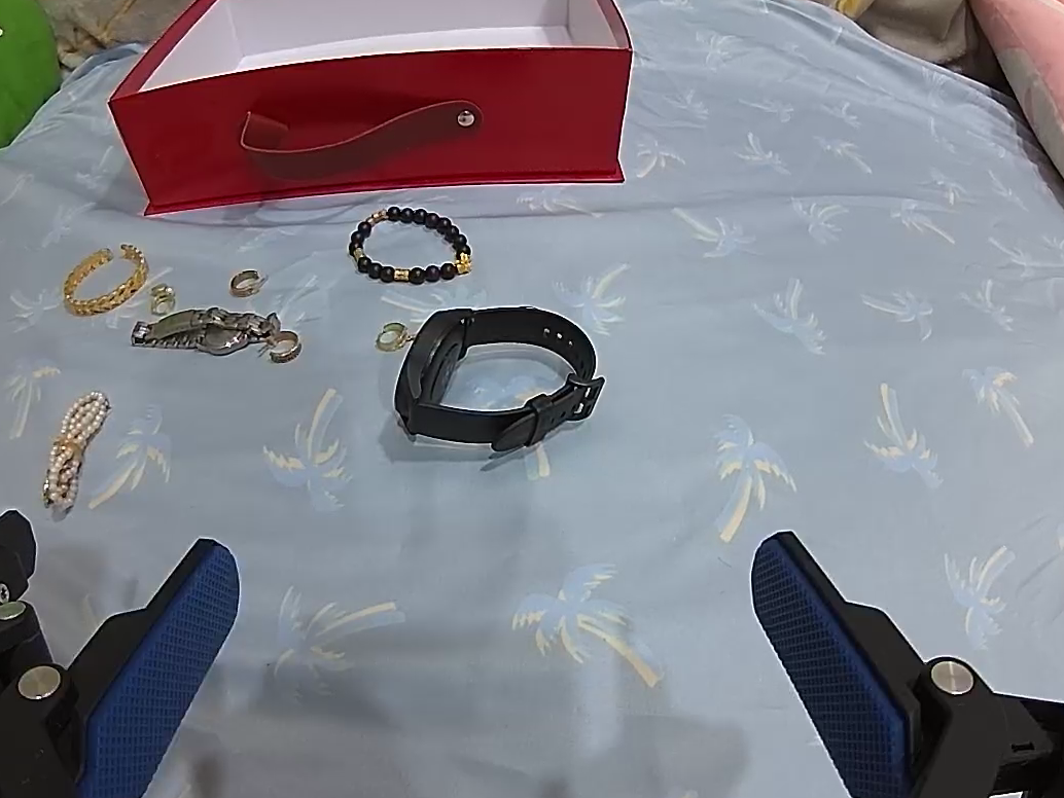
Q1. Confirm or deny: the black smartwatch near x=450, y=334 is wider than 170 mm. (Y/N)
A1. N

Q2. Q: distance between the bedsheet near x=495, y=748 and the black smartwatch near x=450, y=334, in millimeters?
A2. 155 mm

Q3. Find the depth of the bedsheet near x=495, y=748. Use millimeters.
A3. 179 mm

